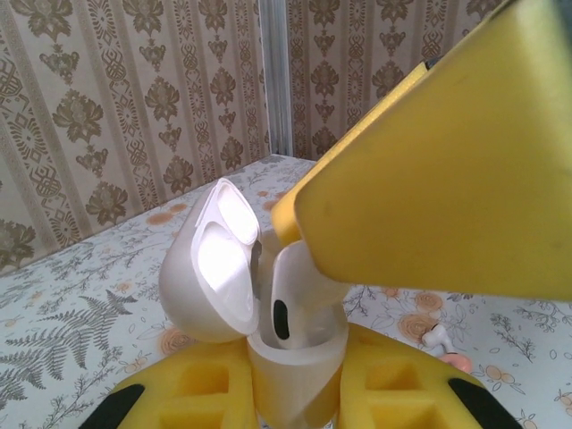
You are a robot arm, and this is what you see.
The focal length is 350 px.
1. How far back from the lens is point (29,382) (inches)? Leave out the unit.
11.4
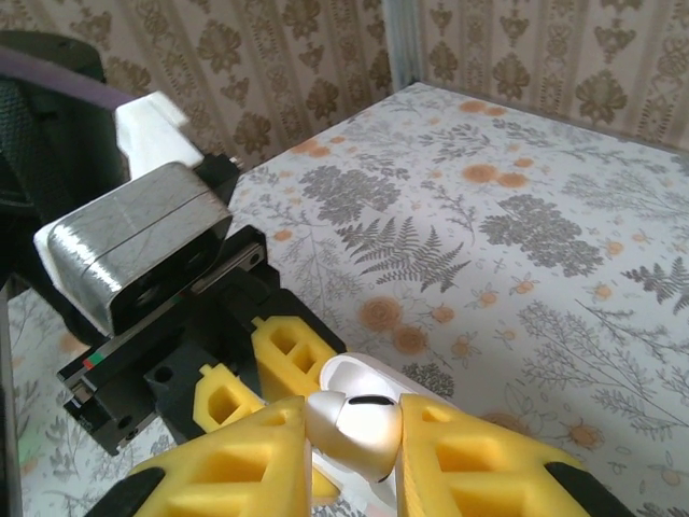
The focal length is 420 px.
2. How far back from the lens is point (354,91) (inches)? Leave out the unit.
30.3
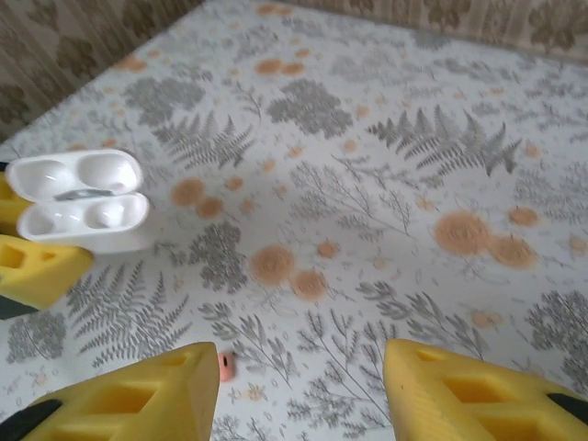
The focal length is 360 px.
3. How far back from the lens is point (405,349) (inches)? Leave out the unit.
3.2
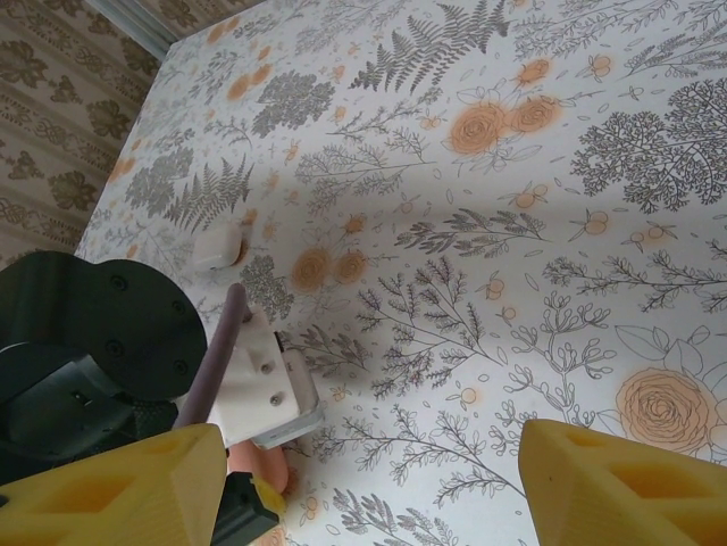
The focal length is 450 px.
4. How far back from the lens is point (448,520) (inches)? Leave out the unit.
9.6
